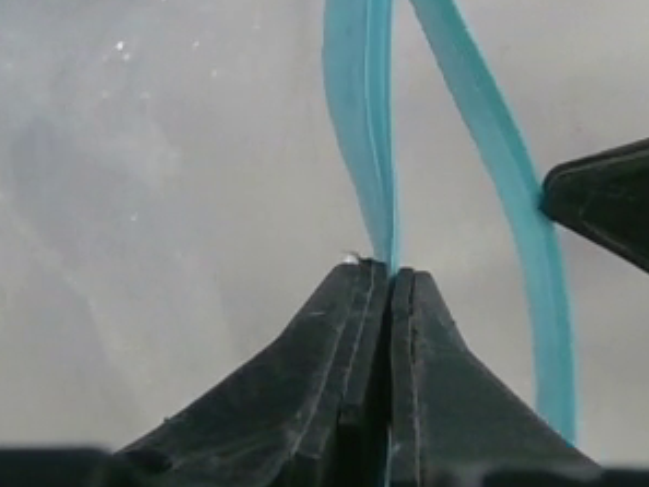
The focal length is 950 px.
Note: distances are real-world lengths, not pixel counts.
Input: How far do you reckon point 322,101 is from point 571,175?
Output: 22.0 centimetres
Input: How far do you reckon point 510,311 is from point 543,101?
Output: 12.2 centimetres
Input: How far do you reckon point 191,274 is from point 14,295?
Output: 7.2 centimetres
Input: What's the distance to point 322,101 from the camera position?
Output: 46.0 centimetres
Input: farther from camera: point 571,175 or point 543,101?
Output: Point 543,101
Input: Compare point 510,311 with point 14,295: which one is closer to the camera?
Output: Point 14,295
